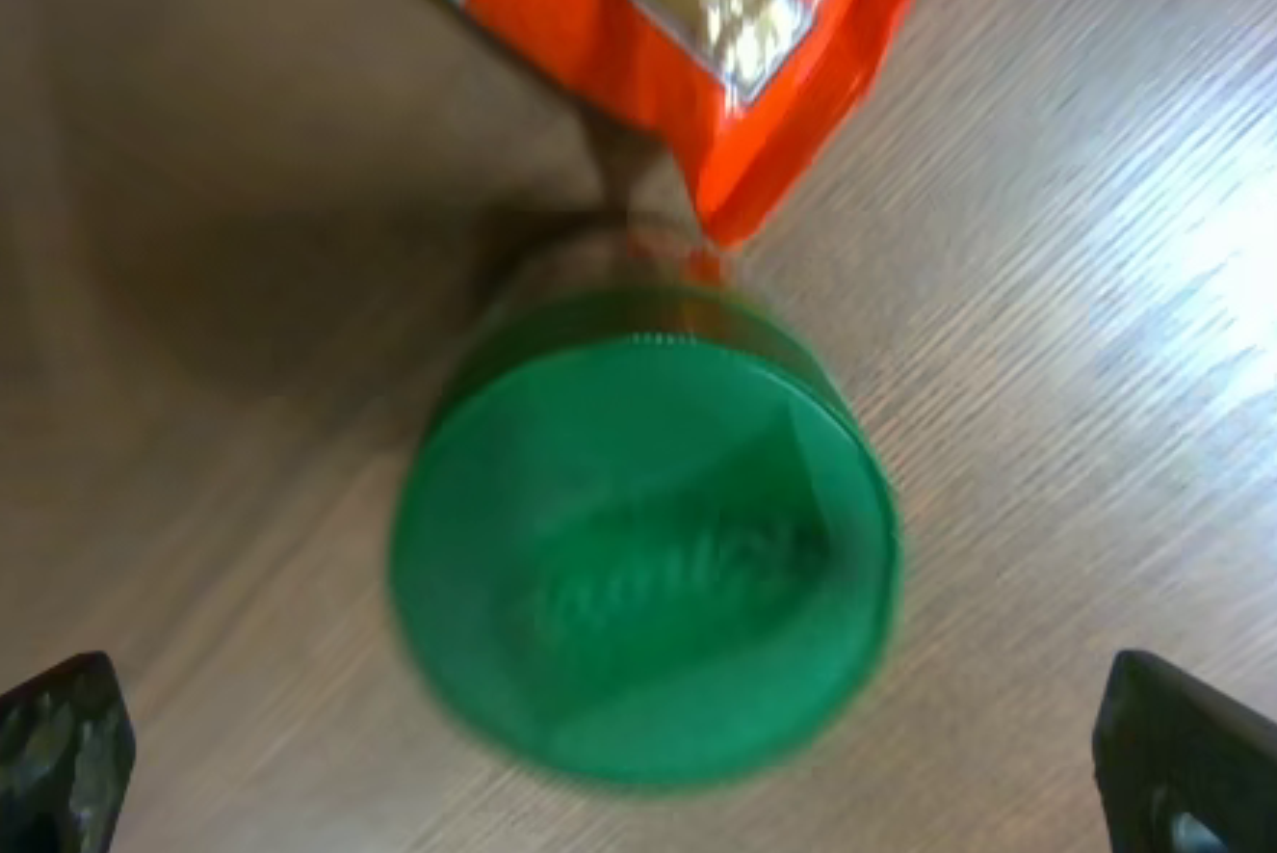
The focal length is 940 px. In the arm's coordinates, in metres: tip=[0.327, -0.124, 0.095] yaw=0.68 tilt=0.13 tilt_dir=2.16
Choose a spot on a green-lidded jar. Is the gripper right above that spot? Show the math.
Green-lidded jar: pixel (642, 553)
Going straight down, the gripper lands at: (616, 579)
Offset right in the picture ≈ 0.003 m
Offset up in the picture ≈ 0.004 m
Picture right, in the arm's axes = (cos(yaw), sin(yaw)) = (cos(0.68), sin(0.68)) = (0.778, 0.629)
Picture up, in the arm's axes = (-sin(yaw), cos(yaw)) = (-0.629, 0.778)
Move = offset right · picture right + offset up · picture up = 0.003 · (0.778, 0.629) + 0.004 · (-0.629, 0.778) = (0.000, 0.005) m
Goal = tip + move = (0.327, -0.124) + (0.000, 0.005) = (0.327, -0.119) m
Distance to move = √(0.000² + 0.005²) = 0.005 m
Lined up (within 0.02 m)? 0.005 < 0.02, so yes
